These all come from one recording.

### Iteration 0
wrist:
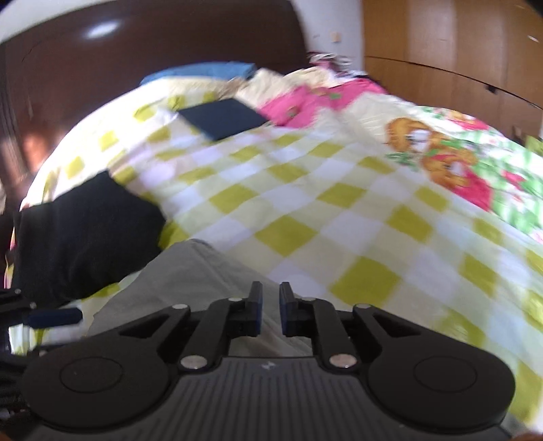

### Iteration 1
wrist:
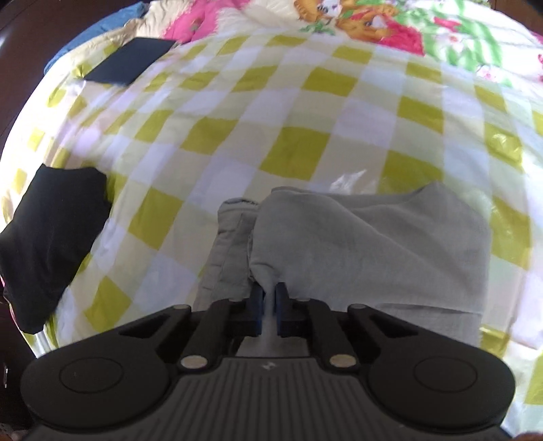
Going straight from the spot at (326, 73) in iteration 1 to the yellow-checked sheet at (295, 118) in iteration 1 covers 91 mm.
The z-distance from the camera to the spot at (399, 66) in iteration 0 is 1558 mm.
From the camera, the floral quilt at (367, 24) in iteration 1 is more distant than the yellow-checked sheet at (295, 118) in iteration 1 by 97 mm.
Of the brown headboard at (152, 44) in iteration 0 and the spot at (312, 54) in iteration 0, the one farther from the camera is the spot at (312, 54) in iteration 0.
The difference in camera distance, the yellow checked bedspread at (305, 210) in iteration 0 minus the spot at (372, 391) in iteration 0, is 278 mm.
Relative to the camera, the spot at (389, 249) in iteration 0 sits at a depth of 247 mm.
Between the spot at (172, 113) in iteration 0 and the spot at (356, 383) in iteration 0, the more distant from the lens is the spot at (172, 113) in iteration 0.
